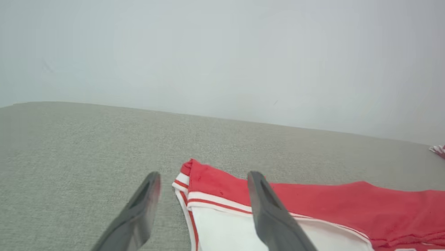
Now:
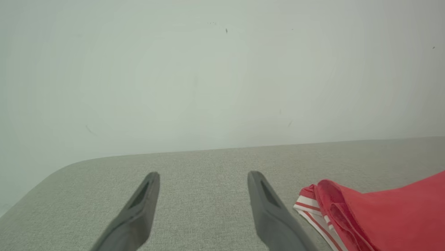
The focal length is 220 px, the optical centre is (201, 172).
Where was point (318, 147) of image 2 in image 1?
[302, 132]
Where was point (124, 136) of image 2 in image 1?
[91, 82]
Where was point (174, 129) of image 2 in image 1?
[151, 84]
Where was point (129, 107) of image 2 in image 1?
[100, 47]
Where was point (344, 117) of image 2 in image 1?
[329, 107]
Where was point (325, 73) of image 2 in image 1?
[323, 55]
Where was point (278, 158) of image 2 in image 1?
[260, 136]
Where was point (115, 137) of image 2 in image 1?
[80, 81]
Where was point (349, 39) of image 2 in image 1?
[355, 22]
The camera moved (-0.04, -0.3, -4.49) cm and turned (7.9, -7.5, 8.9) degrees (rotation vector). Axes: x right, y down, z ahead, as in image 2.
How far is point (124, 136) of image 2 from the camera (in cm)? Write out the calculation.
In image 1: (91, 82)
Lens distortion: small
Corrected for the turn = (91, 82) rotated by (-7.9, 7.5, -8.9) degrees = (119, 134)
Parallax in x = 119 - 124 = -5 px, too small to triangulate
Depth: about 65.1 cm
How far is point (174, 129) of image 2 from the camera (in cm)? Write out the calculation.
In image 1: (151, 84)
Lens distortion: small
Corrected for the turn = (151, 84) rotated by (-7.9, 7.5, -8.9) degrees = (172, 125)
Parallax in y = 125 - 129 = -4 px, too small to triangulate
Depth: about 64.7 cm
